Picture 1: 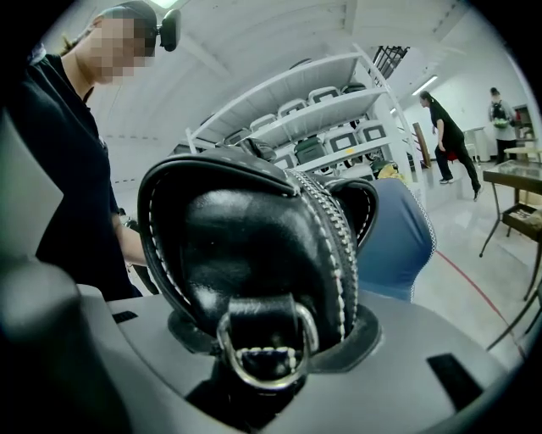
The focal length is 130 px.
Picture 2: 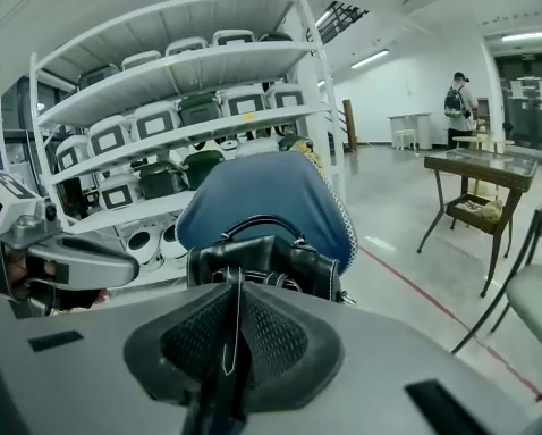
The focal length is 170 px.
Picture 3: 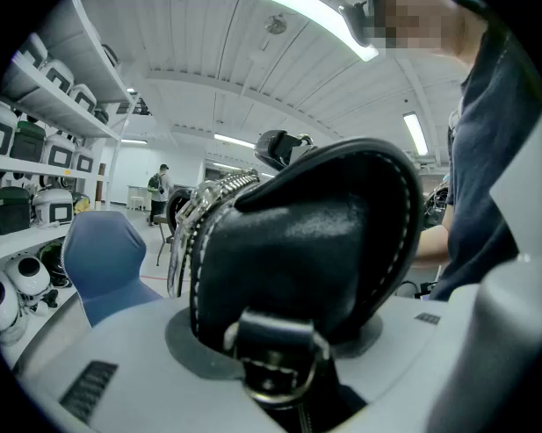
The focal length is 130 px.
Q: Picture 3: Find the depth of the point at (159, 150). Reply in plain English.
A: Roughly 354.1cm from the viewpoint.
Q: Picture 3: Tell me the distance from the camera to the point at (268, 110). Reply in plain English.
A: 225.9cm, roughly.
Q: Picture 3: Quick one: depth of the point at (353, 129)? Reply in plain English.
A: The point at (353, 129) sits about 226.5cm away.
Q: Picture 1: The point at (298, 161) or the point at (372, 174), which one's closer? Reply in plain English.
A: The point at (372, 174) is closer.
